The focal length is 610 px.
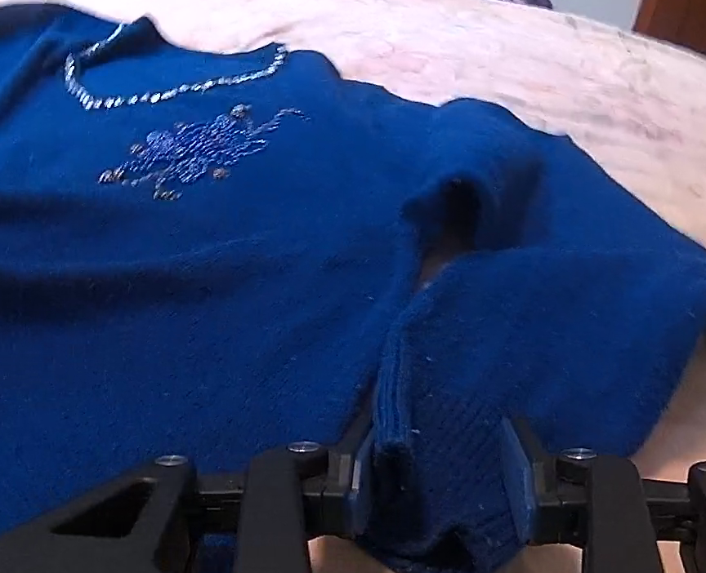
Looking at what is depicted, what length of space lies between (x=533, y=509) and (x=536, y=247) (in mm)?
125

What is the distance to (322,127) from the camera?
0.978 feet

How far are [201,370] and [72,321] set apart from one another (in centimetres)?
4.5

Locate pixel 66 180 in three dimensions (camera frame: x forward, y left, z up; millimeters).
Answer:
(235, 122, 43)

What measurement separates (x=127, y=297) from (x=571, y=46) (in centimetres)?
52.5

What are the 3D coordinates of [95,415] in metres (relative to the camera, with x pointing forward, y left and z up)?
(0.149, 0.069, -0.033)

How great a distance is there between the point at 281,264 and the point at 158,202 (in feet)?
0.212

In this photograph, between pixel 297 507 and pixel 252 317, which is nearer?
pixel 297 507

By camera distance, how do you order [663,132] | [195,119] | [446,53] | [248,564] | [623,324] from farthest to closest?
[446,53] > [663,132] > [195,119] > [623,324] > [248,564]

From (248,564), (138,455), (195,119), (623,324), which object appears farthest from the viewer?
(195,119)

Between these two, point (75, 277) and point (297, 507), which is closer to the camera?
point (297, 507)

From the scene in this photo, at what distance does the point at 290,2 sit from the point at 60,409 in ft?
1.692

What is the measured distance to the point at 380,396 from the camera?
5.53 inches

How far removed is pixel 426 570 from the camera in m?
0.113

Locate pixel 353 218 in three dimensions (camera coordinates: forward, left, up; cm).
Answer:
(23.0, 0.0, 2.6)

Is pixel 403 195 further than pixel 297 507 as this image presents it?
Yes

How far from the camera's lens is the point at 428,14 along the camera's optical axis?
0.579 m

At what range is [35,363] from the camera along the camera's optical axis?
15.8 cm

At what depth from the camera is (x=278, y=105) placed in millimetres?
317

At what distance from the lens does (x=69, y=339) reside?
167mm

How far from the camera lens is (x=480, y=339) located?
0.519 feet

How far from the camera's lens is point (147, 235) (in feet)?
0.694

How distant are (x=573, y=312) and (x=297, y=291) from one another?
86 millimetres
